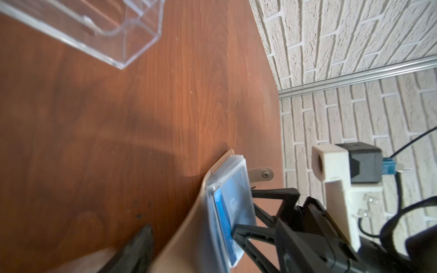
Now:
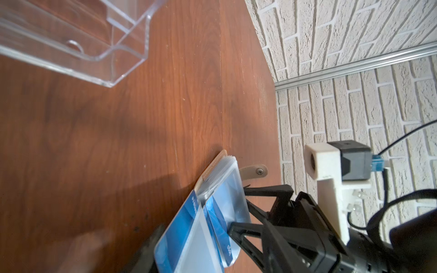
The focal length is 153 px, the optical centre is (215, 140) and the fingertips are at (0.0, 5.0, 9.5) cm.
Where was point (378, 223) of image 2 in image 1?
[391, 231]
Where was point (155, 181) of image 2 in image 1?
[159, 169]
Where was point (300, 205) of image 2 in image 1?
[307, 211]
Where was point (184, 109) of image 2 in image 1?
[191, 102]
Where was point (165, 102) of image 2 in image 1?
[173, 92]
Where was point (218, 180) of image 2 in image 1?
[226, 174]
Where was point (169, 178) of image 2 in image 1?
[173, 168]
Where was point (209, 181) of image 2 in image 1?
[218, 175]
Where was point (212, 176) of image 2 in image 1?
[221, 171]
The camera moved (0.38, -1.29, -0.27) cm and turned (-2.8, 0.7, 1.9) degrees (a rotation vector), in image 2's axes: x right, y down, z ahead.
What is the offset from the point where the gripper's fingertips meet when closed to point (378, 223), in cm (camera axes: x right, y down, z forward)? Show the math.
Same point in image 1: (391, 231)
Lens distortion: small
With the camera's turn undone = (391, 231) rotated by (2.8, -0.7, -1.9) degrees = (385, 214)
Shift in y = 214 - 223 = -9 px, too small to triangulate
Depth by eye ~ 17.1 cm
Right of the camera ~ 18.3 cm
Down from the camera ~ 8.7 cm
From the fingertips = (right, down, depth) - fingertips = (18.3, 8.7, 17.1) - (0.0, 5.0, 9.5) = (18.3, 3.7, 7.6) cm
Would the fingertips close on that exact spot? no
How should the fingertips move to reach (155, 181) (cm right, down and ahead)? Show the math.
Same point in image 1: (159, 169)
Lens distortion: small
With the camera's turn undone = (159, 169) rotated by (2.8, -0.7, -1.9) degrees = (158, 163)
Shift in y = 163 - 181 = -18 px
Pixels from centre = 163 - 140 = 23 px
Depth = (focal length * move down - pixels from centre * move ahead) / shift = (153 * (-1.29) - 23 * (-0.27)) / (-18) = (-197.37 - (-6.21)) / (-18) = -191.16 / (-18) = 10.6 cm
Right of the camera ~ -4.1 cm
Down from the camera ~ 2.7 cm
From the fingertips = (right, down, depth) - fingertips = (-4.1, 2.7, 10.6) - (0.0, 5.0, 9.5) = (-4.1, -2.3, 1.1) cm
Would the fingertips close on that exact spot? no
